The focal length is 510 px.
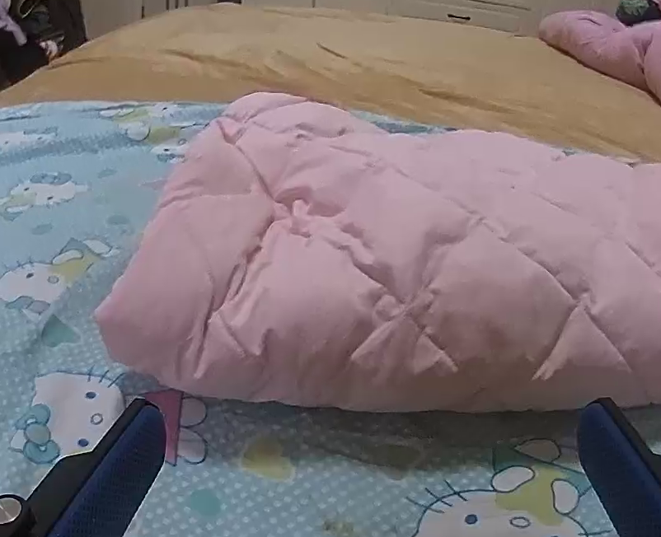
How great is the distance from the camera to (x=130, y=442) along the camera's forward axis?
9.5cm

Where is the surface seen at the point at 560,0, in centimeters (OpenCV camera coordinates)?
(126.2, -151.1, 234.1)

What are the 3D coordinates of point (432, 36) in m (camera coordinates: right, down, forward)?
(0.293, -0.690, 1.374)

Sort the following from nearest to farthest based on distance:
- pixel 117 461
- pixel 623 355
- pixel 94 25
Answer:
1. pixel 117 461
2. pixel 623 355
3. pixel 94 25

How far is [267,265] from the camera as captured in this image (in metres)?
0.27

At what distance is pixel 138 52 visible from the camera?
0.99 m

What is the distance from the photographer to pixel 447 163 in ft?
1.08

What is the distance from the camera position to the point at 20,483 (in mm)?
220

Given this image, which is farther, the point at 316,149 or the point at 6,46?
the point at 6,46

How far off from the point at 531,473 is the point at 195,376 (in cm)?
19.3

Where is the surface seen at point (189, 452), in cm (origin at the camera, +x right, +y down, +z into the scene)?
(-7.8, 10.1, 25.9)

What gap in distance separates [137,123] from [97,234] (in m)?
0.27

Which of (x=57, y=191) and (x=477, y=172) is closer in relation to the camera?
(x=477, y=172)

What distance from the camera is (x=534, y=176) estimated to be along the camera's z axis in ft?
1.15

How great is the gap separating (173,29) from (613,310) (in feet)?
4.35

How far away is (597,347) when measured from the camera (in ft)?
0.82

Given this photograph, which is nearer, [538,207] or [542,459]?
[542,459]

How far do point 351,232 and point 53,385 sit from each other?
0.21 m

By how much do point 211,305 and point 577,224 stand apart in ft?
0.74

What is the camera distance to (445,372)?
0.817 feet

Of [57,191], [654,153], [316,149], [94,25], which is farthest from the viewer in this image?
[94,25]

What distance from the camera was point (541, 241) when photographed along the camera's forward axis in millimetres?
276

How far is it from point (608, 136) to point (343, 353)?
77.0 centimetres
